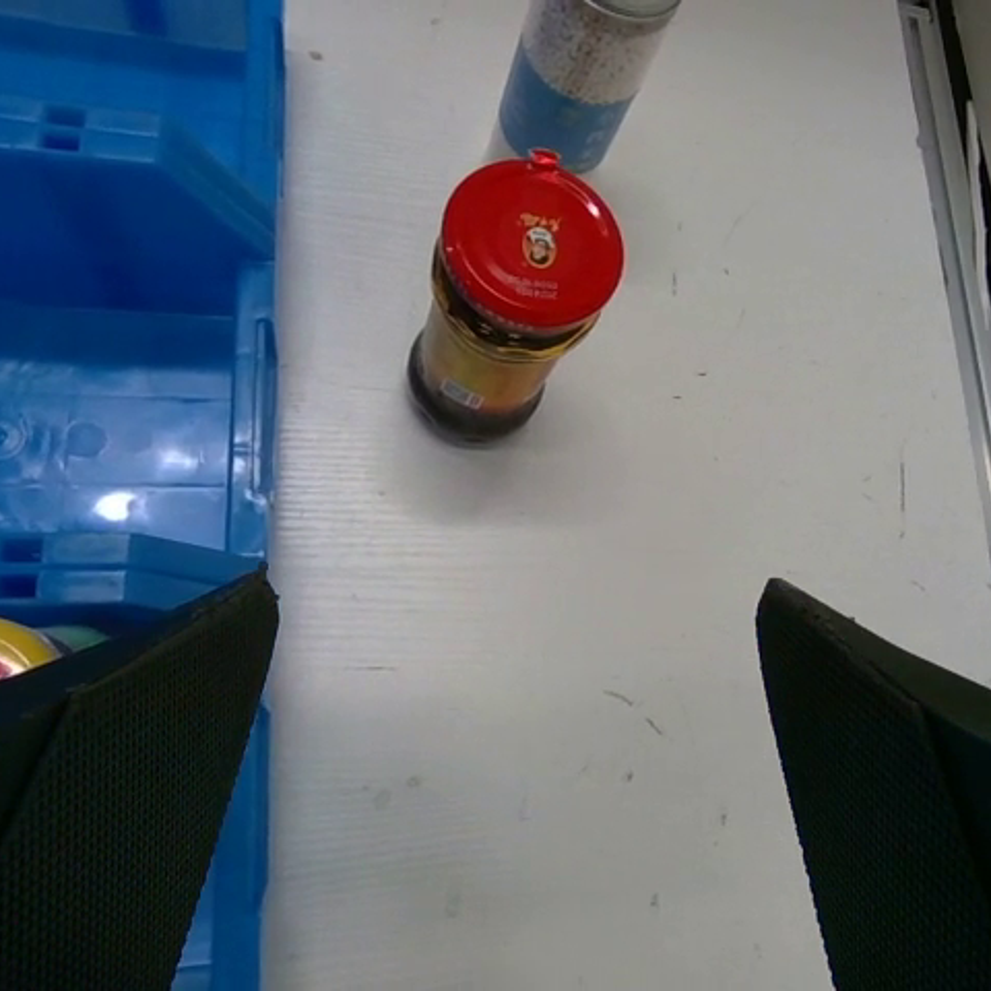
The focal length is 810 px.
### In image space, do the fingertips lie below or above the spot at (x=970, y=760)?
above

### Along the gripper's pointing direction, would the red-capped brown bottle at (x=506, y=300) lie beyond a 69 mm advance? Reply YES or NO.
YES

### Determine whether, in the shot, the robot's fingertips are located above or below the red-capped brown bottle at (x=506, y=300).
below

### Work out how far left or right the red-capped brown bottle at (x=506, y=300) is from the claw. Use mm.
8 mm to the left

